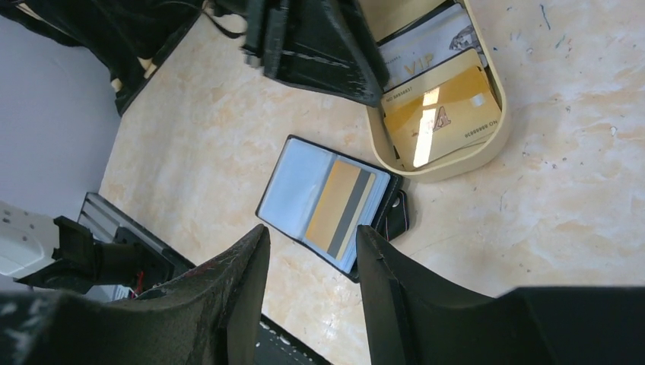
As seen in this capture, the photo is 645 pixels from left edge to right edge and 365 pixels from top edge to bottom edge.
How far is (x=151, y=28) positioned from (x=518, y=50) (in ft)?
1.850

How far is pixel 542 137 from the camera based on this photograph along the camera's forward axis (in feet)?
0.781

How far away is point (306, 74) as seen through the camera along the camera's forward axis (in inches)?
9.29

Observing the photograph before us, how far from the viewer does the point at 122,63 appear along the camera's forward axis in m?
0.593

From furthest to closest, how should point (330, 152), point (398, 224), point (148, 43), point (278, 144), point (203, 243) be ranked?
point (148, 43), point (203, 243), point (278, 144), point (330, 152), point (398, 224)

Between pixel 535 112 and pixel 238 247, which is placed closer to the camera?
pixel 238 247

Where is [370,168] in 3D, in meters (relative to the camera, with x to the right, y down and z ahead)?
(0.044, -0.015, 0.299)

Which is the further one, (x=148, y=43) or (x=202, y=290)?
(x=148, y=43)

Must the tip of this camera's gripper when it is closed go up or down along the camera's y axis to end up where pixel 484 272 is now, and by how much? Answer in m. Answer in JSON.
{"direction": "down", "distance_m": 0.045}

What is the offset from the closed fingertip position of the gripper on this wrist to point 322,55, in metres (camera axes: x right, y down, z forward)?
(0.004, -0.109, 0.075)

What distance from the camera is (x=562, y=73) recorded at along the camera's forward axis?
23.8 centimetres

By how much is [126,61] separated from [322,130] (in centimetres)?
45.7

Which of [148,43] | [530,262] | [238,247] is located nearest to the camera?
[238,247]

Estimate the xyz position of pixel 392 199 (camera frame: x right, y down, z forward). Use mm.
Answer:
(59, 13, 281)

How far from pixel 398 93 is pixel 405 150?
0.168ft

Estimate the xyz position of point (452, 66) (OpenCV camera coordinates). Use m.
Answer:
(0.105, -0.096, 0.267)

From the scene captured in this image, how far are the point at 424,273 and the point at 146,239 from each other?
0.546 m

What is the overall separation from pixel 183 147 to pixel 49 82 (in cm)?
34.6

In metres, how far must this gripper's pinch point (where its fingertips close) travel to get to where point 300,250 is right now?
0.207

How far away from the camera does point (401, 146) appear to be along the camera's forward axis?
0.289m

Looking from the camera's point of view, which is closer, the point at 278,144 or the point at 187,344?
the point at 187,344

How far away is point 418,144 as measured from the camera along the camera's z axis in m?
0.281

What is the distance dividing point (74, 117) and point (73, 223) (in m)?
0.335

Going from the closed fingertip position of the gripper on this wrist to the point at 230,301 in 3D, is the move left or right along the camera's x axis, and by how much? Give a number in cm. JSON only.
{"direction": "left", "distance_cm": 1.9}

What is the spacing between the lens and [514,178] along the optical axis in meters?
0.244

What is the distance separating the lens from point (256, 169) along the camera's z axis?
1.352 ft

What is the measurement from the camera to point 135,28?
1.798ft
